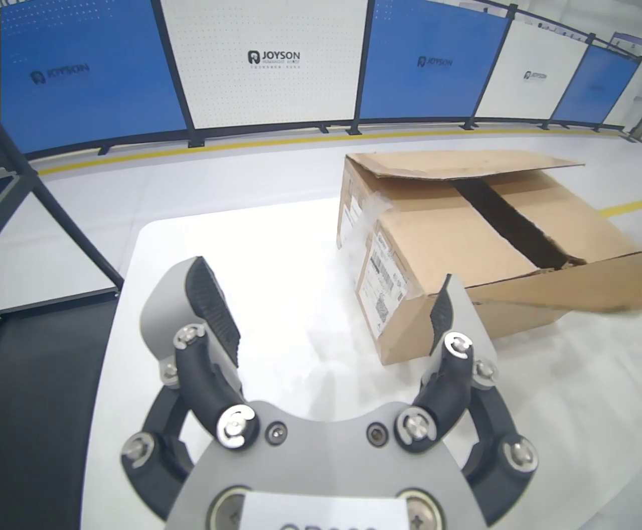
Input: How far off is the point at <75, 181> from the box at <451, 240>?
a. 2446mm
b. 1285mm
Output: a
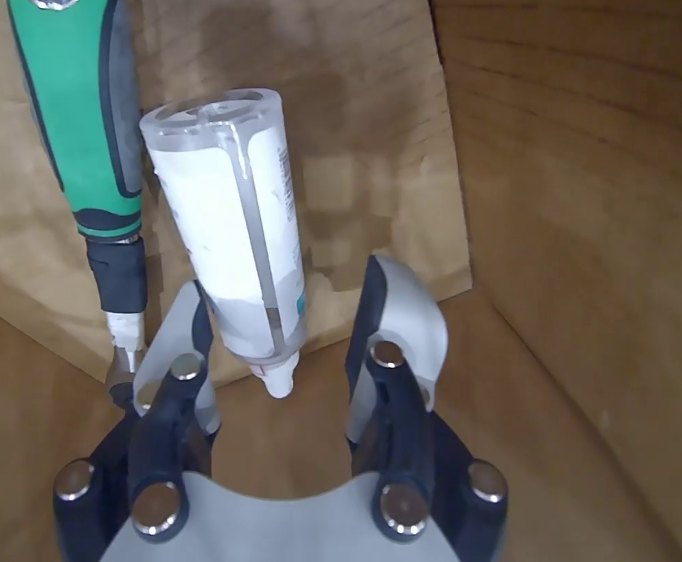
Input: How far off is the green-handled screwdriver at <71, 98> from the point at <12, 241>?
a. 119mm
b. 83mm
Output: b
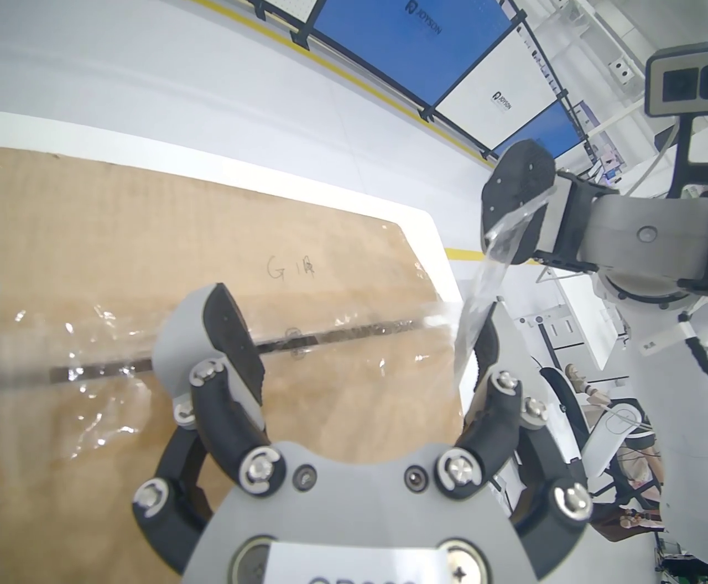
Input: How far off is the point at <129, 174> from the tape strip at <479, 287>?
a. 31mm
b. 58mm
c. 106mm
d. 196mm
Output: d
